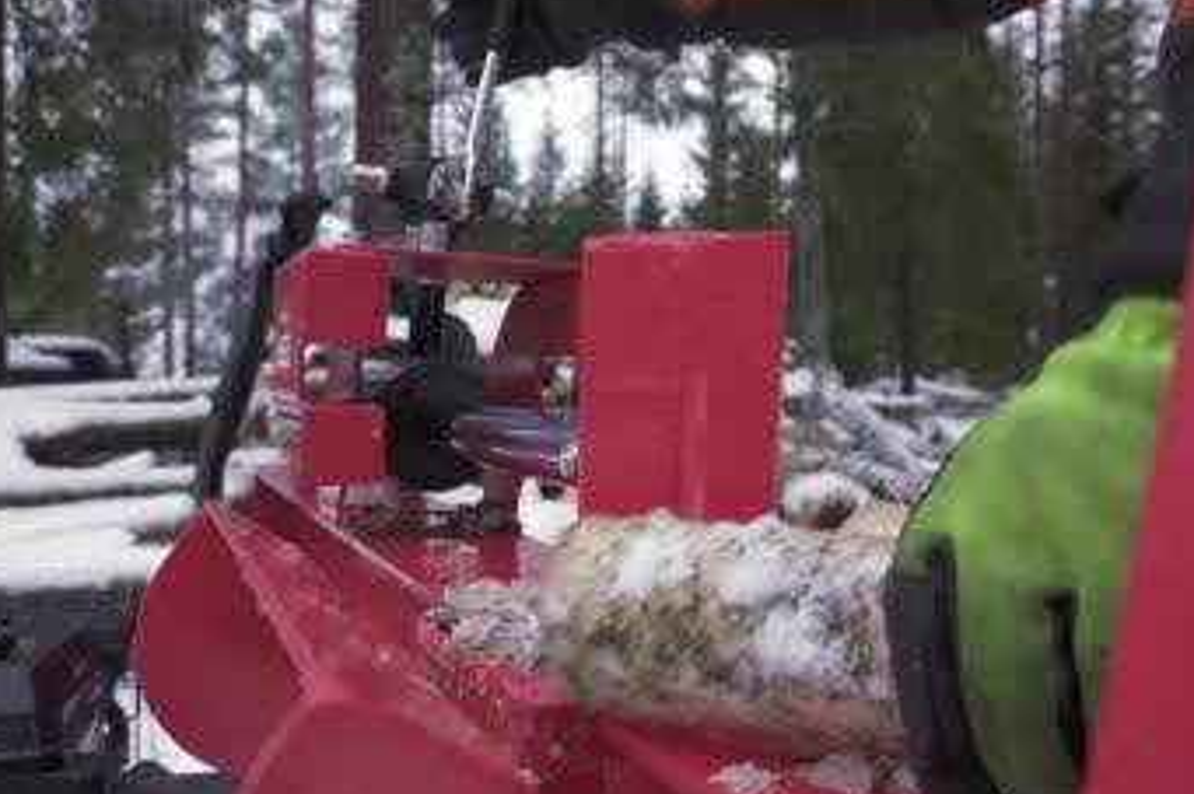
please estimate depth for the green glove located at (1027, 578)
Give it in mm.
It's about 494 millimetres away.
I'm about to grab the birch log located at (726, 631). How wide is it? Give it in mm.
Best guess: 76 millimetres.
Which is the more distant of the birch log located at (726, 631) and the black hose located at (250, 344)?
The black hose is more distant.
